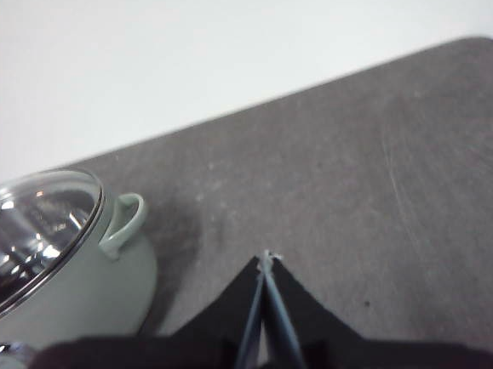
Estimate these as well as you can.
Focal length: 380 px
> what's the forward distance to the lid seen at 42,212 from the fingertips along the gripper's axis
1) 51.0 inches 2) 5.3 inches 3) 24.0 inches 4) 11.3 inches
4)
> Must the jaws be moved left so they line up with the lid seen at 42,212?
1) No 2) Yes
2)
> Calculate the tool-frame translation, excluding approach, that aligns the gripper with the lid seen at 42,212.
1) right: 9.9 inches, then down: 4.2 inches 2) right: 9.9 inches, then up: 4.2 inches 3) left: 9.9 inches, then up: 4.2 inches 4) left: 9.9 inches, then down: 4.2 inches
4)
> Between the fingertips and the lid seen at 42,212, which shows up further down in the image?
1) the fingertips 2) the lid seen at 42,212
1)
